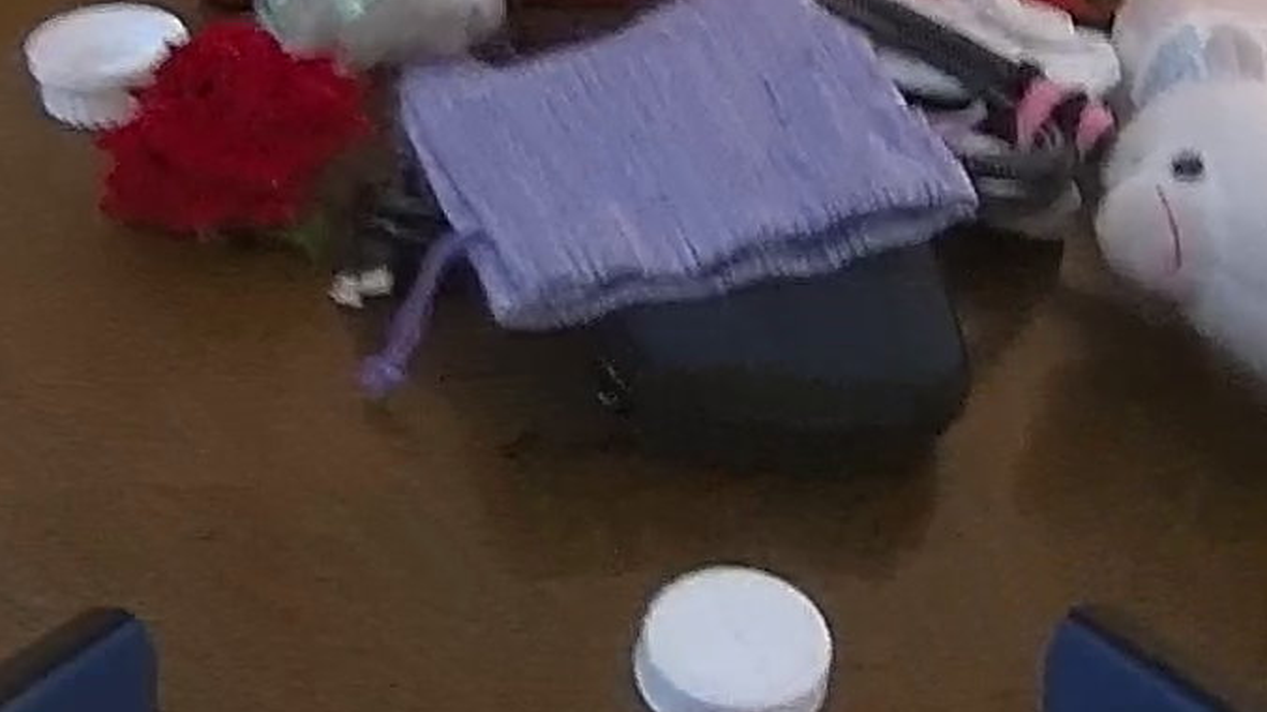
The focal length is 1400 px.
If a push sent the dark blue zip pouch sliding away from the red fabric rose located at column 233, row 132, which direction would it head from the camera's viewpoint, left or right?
Right
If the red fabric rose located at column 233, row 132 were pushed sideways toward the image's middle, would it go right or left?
Right
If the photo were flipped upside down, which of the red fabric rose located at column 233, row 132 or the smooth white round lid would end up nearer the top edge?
The smooth white round lid
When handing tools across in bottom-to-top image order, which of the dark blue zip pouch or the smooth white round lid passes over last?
The dark blue zip pouch
